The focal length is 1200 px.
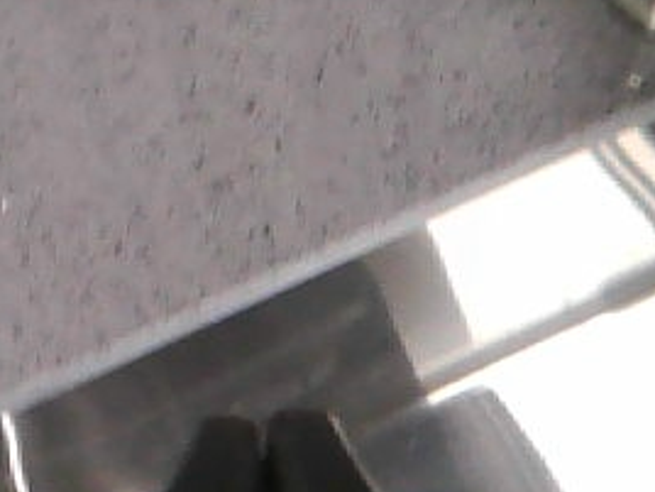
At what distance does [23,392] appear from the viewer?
12.97 inches

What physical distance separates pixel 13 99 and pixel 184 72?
53 mm

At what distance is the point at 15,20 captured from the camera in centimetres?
37.0

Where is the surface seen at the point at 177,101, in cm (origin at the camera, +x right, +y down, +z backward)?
(-4.5, -4.3, -35.8)

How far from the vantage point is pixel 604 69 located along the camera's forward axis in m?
0.355

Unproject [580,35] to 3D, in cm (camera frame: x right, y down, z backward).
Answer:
(7.4, -6.2, -35.9)

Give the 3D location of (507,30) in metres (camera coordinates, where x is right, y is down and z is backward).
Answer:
(0.053, -0.064, -0.361)

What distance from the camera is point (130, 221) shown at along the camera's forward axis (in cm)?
34.5

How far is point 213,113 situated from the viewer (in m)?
0.356

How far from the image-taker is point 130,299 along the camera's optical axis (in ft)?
1.104

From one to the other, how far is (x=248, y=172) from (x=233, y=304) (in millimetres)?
39

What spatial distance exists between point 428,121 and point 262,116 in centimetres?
4.9

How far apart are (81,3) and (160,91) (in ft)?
0.137

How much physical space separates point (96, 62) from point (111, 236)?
58mm

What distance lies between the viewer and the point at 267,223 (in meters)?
0.343

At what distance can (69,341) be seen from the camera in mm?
333

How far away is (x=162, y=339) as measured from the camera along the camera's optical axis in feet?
1.105
